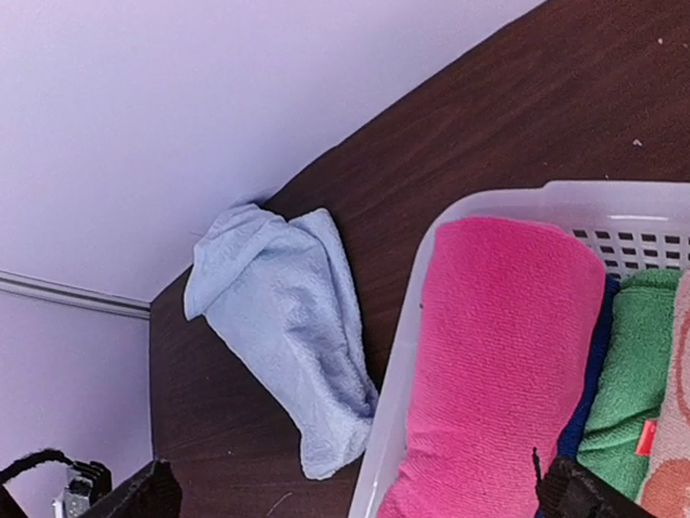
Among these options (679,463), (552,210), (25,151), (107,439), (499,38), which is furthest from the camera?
(107,439)

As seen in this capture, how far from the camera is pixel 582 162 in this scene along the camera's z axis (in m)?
0.251

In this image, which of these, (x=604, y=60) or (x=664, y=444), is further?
(x=604, y=60)

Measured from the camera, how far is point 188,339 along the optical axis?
0.595 meters

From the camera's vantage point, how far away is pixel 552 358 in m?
0.131

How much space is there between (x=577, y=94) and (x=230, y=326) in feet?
1.288

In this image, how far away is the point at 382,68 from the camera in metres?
0.359

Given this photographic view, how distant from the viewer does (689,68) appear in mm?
200

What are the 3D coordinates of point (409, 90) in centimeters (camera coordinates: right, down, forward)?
(6.1, -16.1, 38.3)

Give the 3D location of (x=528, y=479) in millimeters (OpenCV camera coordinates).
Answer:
(66, 79, 129)

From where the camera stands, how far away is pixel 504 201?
0.581 feet

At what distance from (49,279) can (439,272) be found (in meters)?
0.742

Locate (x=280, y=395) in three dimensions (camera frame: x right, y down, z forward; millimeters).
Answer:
(-63, 132, 394)

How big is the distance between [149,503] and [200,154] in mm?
409

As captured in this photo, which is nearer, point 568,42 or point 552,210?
point 552,210

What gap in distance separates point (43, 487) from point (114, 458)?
147 millimetres

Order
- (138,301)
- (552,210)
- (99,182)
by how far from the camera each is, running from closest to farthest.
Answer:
(552,210)
(99,182)
(138,301)

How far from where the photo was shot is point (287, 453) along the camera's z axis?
392mm

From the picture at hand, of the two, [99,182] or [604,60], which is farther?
[99,182]

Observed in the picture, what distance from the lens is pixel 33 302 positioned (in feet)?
2.071

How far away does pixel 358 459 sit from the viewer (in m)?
0.330

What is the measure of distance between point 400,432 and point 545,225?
11.7cm

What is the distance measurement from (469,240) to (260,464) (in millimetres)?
378
